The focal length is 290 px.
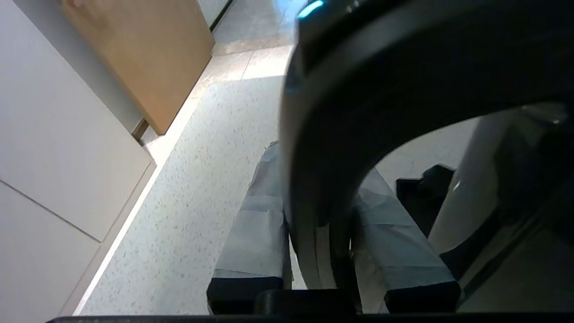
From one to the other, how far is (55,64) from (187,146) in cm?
116.9

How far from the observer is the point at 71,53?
1476mm

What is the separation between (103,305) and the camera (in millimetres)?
314

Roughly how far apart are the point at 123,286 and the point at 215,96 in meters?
0.331

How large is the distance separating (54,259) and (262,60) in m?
1.793

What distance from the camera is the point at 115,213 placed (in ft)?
4.779

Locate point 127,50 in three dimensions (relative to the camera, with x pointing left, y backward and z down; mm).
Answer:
(928, -1671, -668)

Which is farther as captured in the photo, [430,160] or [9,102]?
[9,102]

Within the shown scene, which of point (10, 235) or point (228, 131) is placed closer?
point (228, 131)

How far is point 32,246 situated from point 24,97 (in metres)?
0.569

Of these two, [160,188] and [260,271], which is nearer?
[260,271]

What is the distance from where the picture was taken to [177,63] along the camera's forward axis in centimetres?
209.8

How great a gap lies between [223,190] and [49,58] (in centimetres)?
128.7

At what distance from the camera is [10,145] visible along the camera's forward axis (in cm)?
104.6

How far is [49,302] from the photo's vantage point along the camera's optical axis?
1164 millimetres

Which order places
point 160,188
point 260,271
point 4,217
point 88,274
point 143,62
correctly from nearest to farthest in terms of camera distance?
point 260,271, point 160,188, point 4,217, point 88,274, point 143,62

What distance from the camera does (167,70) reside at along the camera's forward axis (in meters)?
1.987

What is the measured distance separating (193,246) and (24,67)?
49.44 inches

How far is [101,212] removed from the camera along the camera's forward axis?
1.388m

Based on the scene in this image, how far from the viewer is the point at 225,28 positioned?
2.865 meters

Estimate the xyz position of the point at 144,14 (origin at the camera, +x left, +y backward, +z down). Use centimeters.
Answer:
(88.9, -178.5, -93.6)

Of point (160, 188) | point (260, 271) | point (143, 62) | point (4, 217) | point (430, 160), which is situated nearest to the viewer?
point (260, 271)

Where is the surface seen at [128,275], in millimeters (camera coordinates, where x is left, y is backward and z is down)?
(182, -330, 125)
